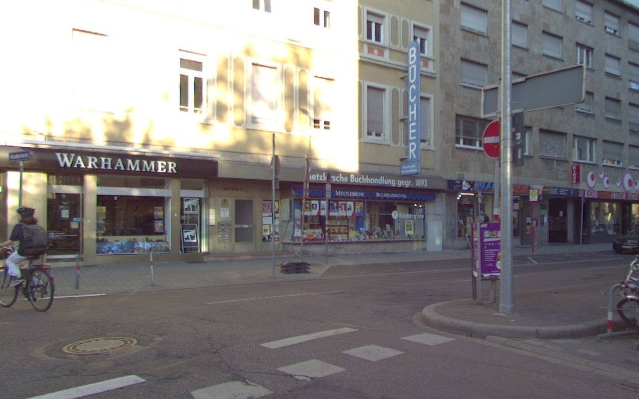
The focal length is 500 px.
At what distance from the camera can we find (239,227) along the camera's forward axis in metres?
19.8

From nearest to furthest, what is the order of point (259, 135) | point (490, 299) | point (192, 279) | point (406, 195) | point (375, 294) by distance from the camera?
point (490, 299), point (375, 294), point (192, 279), point (259, 135), point (406, 195)

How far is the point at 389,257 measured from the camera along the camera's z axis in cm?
2144

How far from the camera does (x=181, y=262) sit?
700 inches

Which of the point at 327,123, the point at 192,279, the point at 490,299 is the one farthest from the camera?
the point at 327,123

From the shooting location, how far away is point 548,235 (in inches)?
1146

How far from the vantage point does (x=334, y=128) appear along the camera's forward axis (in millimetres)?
21634

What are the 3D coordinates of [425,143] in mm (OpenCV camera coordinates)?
(5313, -2692, 24681)

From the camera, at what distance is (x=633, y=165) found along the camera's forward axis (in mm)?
35261

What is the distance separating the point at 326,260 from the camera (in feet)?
63.8

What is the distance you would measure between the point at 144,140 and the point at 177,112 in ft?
5.32

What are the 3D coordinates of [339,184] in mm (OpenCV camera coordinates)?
(854, -626, 20947)

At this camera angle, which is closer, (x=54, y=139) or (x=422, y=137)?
(x=54, y=139)

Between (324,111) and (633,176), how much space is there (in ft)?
85.1

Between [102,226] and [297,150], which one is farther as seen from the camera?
[297,150]

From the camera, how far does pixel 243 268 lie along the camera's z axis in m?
16.4

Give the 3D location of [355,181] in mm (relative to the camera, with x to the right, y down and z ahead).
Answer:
(1550, -762, 21361)

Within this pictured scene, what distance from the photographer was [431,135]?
80.6 ft

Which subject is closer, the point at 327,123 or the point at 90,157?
the point at 90,157

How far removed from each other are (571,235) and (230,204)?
2208 centimetres

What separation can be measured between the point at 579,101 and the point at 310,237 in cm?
1516

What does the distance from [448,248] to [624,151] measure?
1864cm

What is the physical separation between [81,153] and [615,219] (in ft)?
109
